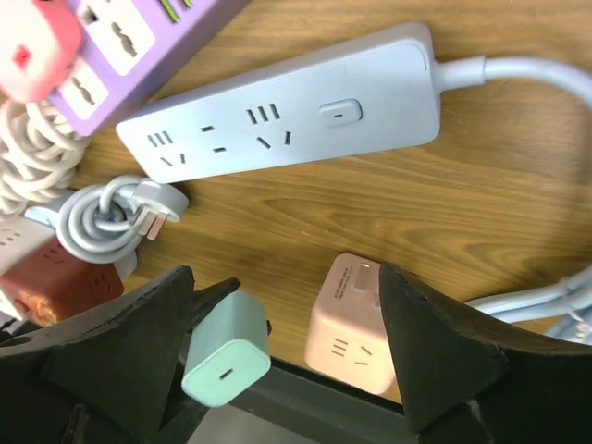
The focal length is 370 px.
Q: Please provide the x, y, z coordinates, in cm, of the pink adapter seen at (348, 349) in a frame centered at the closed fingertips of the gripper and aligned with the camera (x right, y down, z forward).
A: (3.3, 5.1, 5.6)
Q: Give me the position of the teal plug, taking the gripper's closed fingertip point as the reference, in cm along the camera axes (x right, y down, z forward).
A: (-2.8, 4.4, 2.4)
